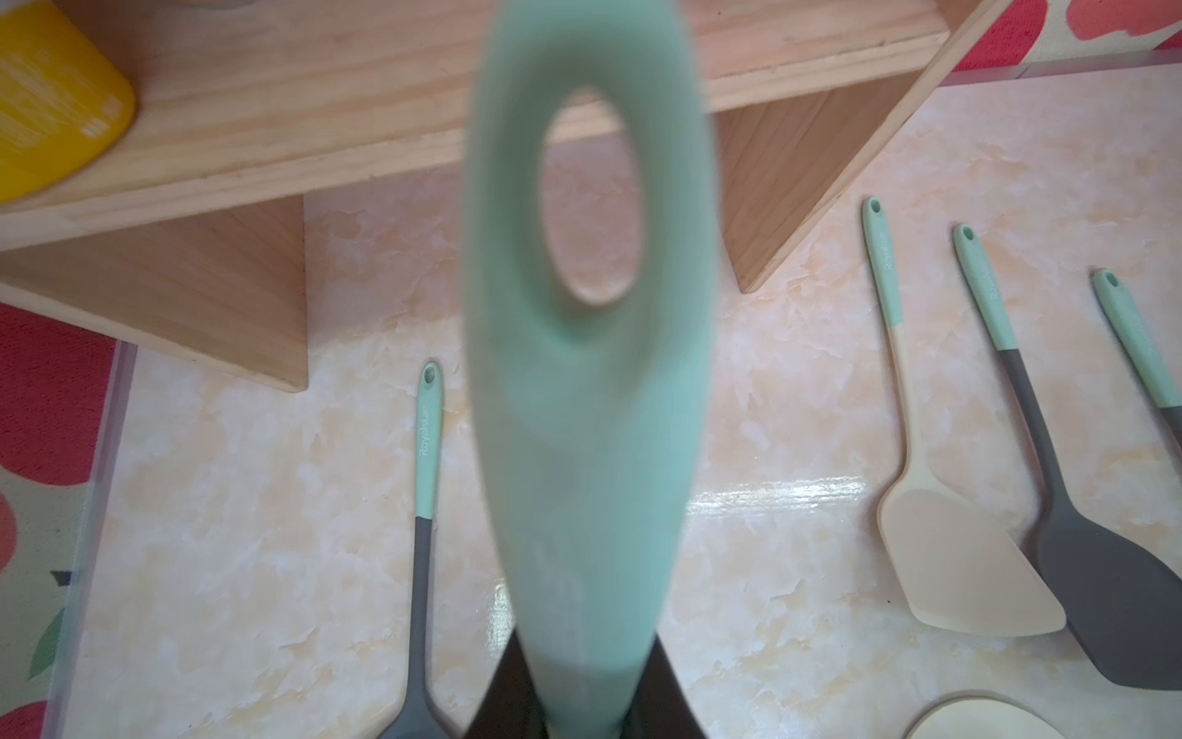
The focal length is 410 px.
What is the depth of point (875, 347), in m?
0.342
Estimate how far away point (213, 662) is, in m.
0.289
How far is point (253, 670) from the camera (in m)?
0.287
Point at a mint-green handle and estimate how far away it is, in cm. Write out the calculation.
Pixel: (970, 252)
Edges: (958, 224), (1010, 348)
Size in the image = √((1010 − 958)² + (348 − 224)²) = 134 px
Real size ≈ 10.7 cm
Distance = focal length × real size / size in the image = 410 × 10.7 / 134 = 32.7 cm
